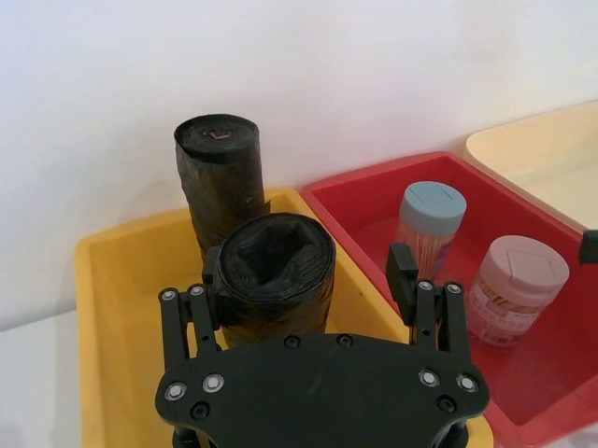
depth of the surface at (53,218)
The camera sees the surface at (53,218) at a depth of 27.0 cm.
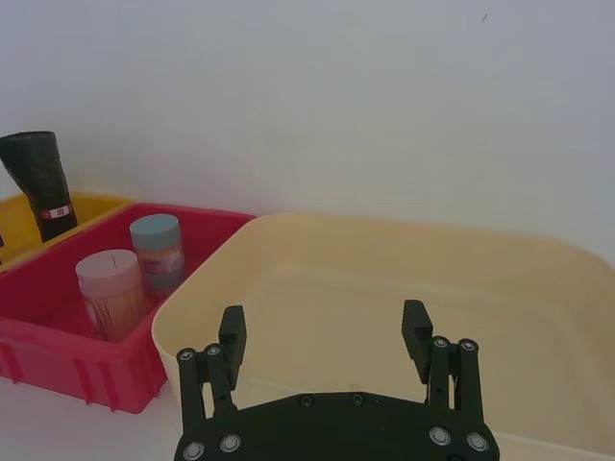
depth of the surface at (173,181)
The camera sees the surface at (173,181) at a depth of 50.0 cm.
